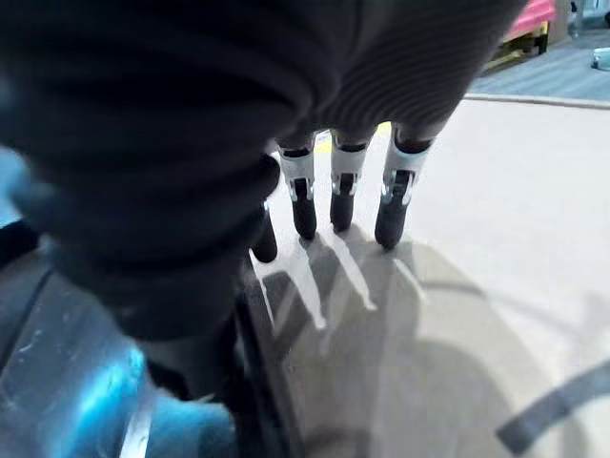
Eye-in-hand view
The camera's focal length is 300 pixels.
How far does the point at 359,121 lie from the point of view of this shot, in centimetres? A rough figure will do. 9
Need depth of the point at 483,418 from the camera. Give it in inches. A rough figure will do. 3
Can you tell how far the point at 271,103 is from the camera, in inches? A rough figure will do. 2
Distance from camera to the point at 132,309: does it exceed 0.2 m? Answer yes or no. No
